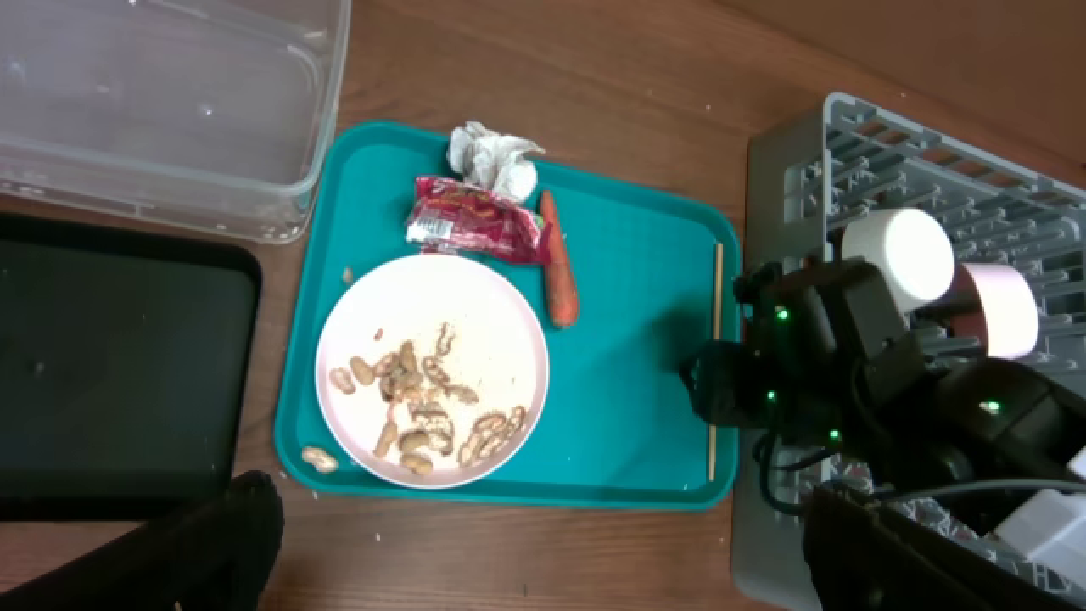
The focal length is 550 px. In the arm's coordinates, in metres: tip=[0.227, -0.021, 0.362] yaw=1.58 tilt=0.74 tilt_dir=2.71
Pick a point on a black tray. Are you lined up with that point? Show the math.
Black tray: pixel (126, 302)
Where the gripper would land if lowered straight down: (371, 435)
Offset right in the image ≈ -0.176 m
Offset up in the image ≈ 0.094 m
Image right, in the arm's axes = (cos(yaw), sin(yaw)) = (cos(1.58), sin(1.58)) = (-0.009, 1.000)
Image up, in the arm's axes = (-sin(yaw), cos(yaw)) = (-1.000, -0.009)
Move = offset right × image right + offset up × image up = -0.176 × (-0.009, 1.000) + 0.094 × (-1.000, -0.009) = (-0.092, -0.177) m
New position = tip + move = (0.227, -0.021) + (-0.092, -0.177) = (0.135, -0.198) m
Length of the move = √((-0.092)² + (-0.177)²) = 0.199 m
Lined up (within 0.02 m)? 0.199 ≥ 0.02, so no
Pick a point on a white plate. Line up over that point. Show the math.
White plate: pixel (425, 291)
Where the gripper would land if lowered straight down: (371, 435)
Offset right in the image ≈ 0.034 m
Offset up in the image ≈ 0.118 m
Image right, in the arm's axes = (cos(yaw), sin(yaw)) = (cos(1.58), sin(1.58)) = (-0.009, 1.000)
Image up, in the arm's axes = (-sin(yaw), cos(yaw)) = (-1.000, -0.009)
Move = offset right × image right + offset up × image up = 0.034 × (-0.009, 1.000) + 0.118 × (-1.000, -0.009) = (-0.118, 0.033) m
New position = tip + move = (0.227, -0.021) + (-0.118, 0.033) = (0.109, 0.012) m
Length of the move = √((-0.118)² + 0.033²) = 0.123 m
Already lined up (within 0.02 m)? 0.123 ≥ 0.02, so no
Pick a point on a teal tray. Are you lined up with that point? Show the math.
Teal tray: pixel (613, 452)
Where the gripper would land if lowered straight down: (371, 435)
Offset right in the image ≈ 0.214 m
Offset up in the image ≈ -0.015 m
Image right, in the arm's axes = (cos(yaw), sin(yaw)) = (cos(1.58), sin(1.58)) = (-0.009, 1.000)
Image up, in the arm's axes = (-sin(yaw), cos(yaw)) = (-1.000, -0.009)
Move = offset right × image right + offset up × image up = 0.214 × (-0.009, 1.000) + (-0.015) × (-1.000, -0.009) = (0.013, 0.214) m
New position = tip + move = (0.227, -0.021) + (0.013, 0.214) = (0.240, 0.193) m
Length of the move = √(0.013² + 0.214²) = 0.214 m
Lined up (within 0.02 m)? 0.214 ≥ 0.02, so no
